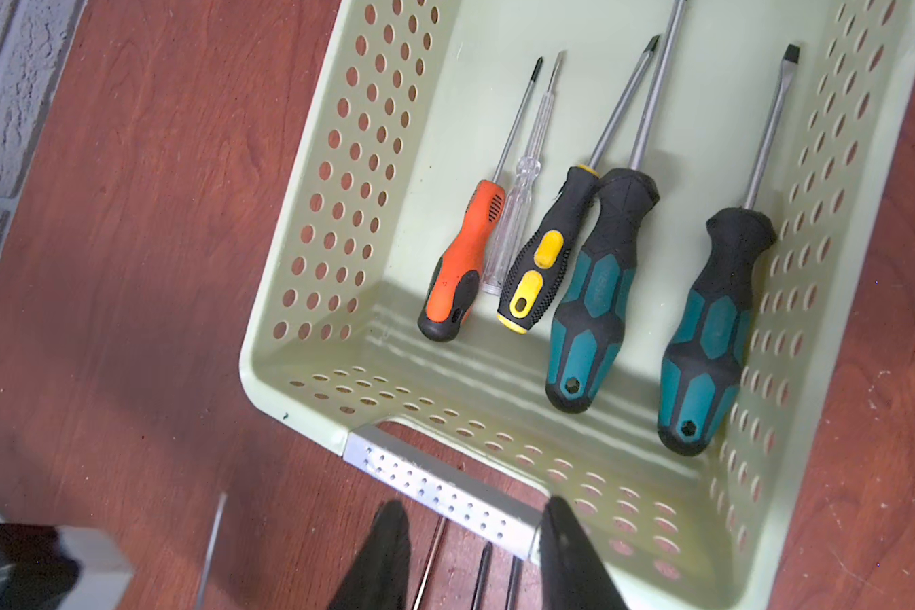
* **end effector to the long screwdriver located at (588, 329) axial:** 10.8 centimeters.
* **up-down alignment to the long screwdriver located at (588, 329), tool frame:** 2.5 centimeters down.
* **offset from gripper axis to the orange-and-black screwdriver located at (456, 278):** 1.6 centimeters left, then 2.1 centimeters down.
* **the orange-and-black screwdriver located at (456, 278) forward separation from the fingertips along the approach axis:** 14.7 centimeters.
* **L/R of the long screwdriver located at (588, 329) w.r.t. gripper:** Right.
